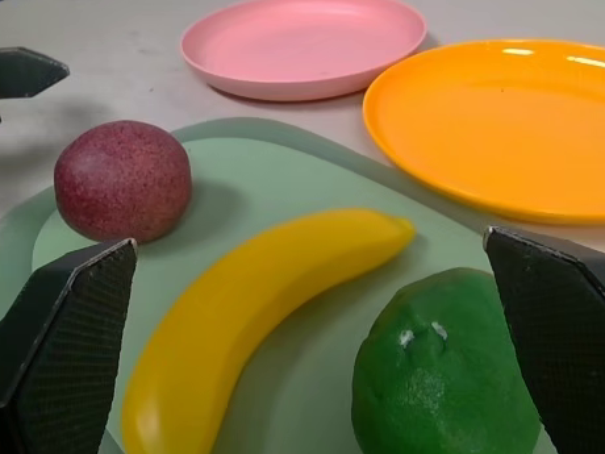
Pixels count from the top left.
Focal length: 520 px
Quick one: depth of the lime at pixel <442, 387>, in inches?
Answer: 6 inches
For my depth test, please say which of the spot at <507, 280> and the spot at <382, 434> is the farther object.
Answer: the spot at <382, 434>
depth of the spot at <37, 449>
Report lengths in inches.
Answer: 2 inches
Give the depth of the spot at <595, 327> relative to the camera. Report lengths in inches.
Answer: 3 inches
